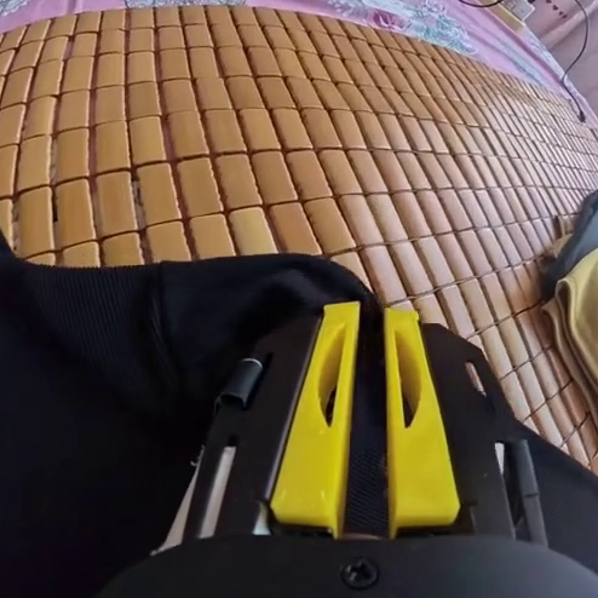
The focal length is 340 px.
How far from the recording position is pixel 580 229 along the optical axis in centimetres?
34.9

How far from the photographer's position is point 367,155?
0.304 meters

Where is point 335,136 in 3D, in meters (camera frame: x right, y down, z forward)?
(0.030, -0.153, 0.300)

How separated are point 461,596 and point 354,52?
48.8 cm

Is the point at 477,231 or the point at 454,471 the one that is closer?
the point at 454,471

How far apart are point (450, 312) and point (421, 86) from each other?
0.321m

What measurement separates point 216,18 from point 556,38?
66.24 inches

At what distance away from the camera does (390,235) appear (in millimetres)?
280

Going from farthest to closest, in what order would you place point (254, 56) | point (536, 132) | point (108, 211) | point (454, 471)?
point (536, 132) → point (254, 56) → point (108, 211) → point (454, 471)

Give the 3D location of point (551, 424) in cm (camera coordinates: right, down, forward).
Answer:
(25.1, 13.0, 26.8)

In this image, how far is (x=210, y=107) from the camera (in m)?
0.268

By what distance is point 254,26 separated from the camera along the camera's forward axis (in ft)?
1.070

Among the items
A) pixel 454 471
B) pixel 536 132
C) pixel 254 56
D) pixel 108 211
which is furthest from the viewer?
pixel 536 132

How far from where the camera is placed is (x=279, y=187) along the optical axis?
0.262 m

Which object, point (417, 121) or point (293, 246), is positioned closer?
point (293, 246)

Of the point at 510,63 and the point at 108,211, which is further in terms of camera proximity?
the point at 510,63

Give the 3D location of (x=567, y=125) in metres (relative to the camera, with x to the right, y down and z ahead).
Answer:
(0.594, -0.416, 0.562)

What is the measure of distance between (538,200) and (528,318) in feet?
0.675

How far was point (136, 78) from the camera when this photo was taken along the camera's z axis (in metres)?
0.257

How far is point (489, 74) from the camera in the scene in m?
0.492

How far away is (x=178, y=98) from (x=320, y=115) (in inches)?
5.18

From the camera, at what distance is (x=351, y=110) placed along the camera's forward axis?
321 mm

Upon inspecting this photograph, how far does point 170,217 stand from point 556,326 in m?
0.383
